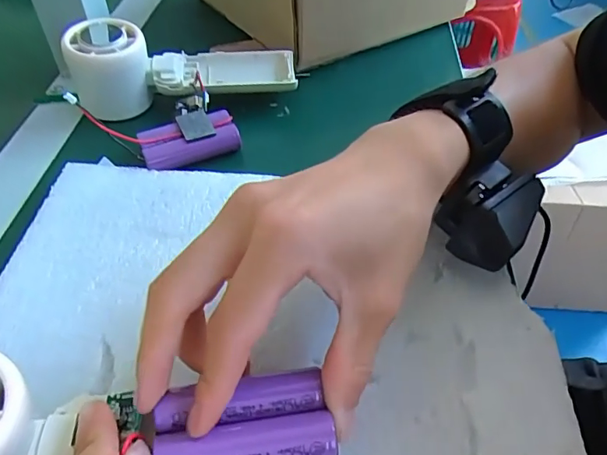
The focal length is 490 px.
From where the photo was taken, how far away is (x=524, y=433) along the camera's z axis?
0.674 feet

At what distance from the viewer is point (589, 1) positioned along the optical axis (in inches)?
88.31

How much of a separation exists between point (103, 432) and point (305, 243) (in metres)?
0.092

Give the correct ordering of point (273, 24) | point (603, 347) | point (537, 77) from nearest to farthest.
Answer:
point (537, 77)
point (273, 24)
point (603, 347)

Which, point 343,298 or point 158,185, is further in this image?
point 158,185

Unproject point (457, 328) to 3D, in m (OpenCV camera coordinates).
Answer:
(0.075, 0.049, 0.240)

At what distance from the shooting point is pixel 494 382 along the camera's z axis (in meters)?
0.222

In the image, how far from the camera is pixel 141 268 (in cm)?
26.5

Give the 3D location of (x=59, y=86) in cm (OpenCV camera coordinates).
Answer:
(-19.9, -11.5, 39.7)

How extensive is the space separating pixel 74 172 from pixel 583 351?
1203 mm

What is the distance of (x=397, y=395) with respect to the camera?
0.218 meters

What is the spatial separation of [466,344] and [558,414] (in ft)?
0.151

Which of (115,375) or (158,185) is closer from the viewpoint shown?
(115,375)

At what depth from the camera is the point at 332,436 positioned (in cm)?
18.2

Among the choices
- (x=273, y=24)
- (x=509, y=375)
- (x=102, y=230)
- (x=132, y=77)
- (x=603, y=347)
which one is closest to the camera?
(x=509, y=375)

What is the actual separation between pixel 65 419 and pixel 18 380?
0.084 feet

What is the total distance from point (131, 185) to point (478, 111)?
0.206 meters

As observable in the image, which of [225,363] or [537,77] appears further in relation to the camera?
[537,77]

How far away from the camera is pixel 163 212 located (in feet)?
0.954

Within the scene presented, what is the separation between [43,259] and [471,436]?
0.762 feet

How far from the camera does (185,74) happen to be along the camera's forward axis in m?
0.376

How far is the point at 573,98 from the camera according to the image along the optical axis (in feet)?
1.057

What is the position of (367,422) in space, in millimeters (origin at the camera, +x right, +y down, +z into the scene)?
(27, 84, 210)
